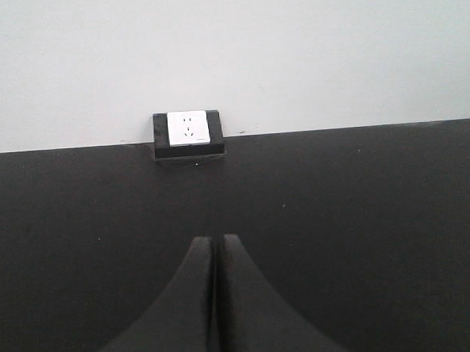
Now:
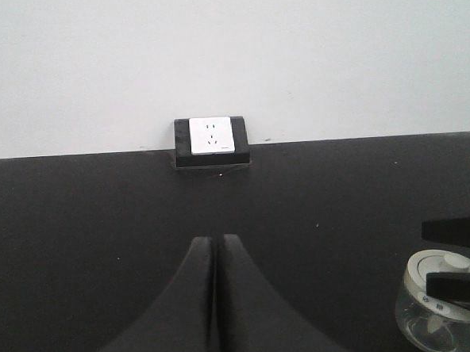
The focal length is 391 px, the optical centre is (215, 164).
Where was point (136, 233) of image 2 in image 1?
[117, 217]
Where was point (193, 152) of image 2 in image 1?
[171, 144]
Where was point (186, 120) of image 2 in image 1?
[164, 114]
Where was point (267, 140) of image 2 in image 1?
[242, 133]
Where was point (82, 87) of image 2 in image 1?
[64, 85]
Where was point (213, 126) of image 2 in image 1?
[190, 119]
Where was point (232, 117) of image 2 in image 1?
[207, 111]
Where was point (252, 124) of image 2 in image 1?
[226, 117]
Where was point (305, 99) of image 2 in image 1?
[275, 93]
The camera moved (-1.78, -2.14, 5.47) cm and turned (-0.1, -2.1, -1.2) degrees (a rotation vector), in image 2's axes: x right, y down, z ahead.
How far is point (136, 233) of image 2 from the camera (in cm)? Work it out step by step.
In image 1: (117, 217)
Lens distortion: small
With the camera's turn undone = (117, 217) rotated by (0.1, 2.1, 1.2) degrees = (131, 214)
Disparity in y = 214 - 233 = -19 px
Pixels from centre = 214 - 164 = 50 px
Depth = (focal length · move down - pixels from centre · move ahead) / disparity = (391 · (-2.14) - 50 · 5.47) / (-19) = (-836.74 - 273.5) / (-19) = -1110.24 / (-19) = 58.4 cm
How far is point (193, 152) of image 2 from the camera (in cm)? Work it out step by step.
In image 1: (171, 144)
Lens distortion: small
With the camera's turn undone = (171, 144) rotated by (0.1, 2.1, 1.2) degrees = (186, 143)
Disparity in y = 143 - 152 = -9 px, too small to triangulate
Estimated depth ≈ 76.4 cm
